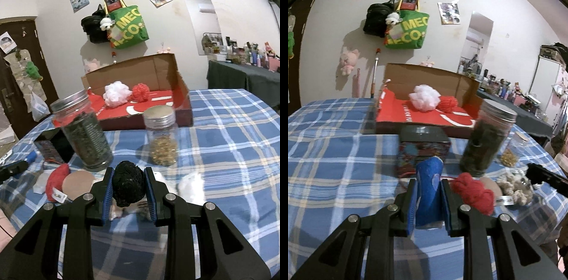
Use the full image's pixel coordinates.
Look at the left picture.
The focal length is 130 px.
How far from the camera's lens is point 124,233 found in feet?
0.39

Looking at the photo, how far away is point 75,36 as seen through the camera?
99.8 centimetres

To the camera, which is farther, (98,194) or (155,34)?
(155,34)

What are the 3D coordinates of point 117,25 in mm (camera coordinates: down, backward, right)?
(-945, -785, -163)

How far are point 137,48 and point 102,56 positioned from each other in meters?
0.38

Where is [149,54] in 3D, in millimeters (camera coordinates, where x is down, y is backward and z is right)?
(-820, -1081, 109)

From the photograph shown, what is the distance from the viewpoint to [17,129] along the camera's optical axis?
0.91 m

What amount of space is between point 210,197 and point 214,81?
1190mm

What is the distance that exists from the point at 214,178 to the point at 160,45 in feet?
4.19

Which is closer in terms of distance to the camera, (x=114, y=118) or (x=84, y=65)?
(x=114, y=118)

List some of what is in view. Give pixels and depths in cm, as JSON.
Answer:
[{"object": "black woolly ball", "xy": [128, 186], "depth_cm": 9.9}, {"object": "round cork coaster", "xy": [78, 184], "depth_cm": 17.6}]

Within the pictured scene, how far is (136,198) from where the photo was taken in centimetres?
10.3

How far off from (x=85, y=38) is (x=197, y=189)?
157.1 cm

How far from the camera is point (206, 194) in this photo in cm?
13.6

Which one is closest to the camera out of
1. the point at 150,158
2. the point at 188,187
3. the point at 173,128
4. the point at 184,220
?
the point at 184,220

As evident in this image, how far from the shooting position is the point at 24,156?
1.019 feet

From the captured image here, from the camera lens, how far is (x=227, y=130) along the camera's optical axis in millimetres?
219

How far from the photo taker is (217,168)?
0.15 metres
